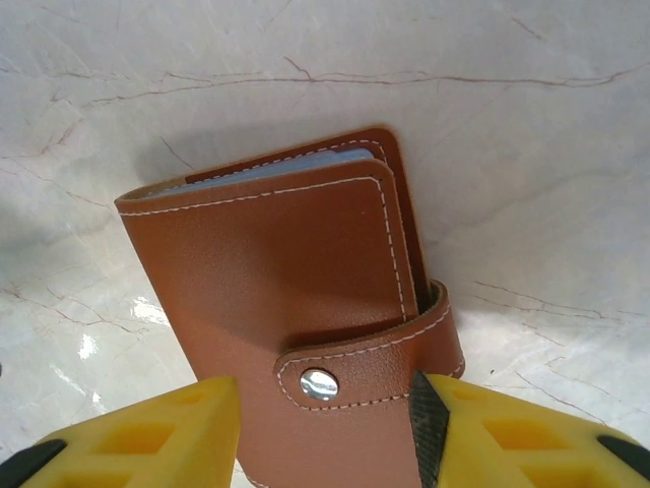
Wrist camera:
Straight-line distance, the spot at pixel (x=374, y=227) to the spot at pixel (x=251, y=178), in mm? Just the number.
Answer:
28
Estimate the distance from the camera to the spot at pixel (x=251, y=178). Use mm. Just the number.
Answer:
85
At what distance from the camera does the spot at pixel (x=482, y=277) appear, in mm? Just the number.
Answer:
101
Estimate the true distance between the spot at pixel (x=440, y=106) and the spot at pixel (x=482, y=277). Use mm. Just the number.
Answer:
44
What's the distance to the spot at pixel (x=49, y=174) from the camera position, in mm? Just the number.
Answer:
125
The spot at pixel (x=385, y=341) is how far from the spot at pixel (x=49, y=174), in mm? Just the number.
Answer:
115
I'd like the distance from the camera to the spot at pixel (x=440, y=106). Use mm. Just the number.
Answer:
86
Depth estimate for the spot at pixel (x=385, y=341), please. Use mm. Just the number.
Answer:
91
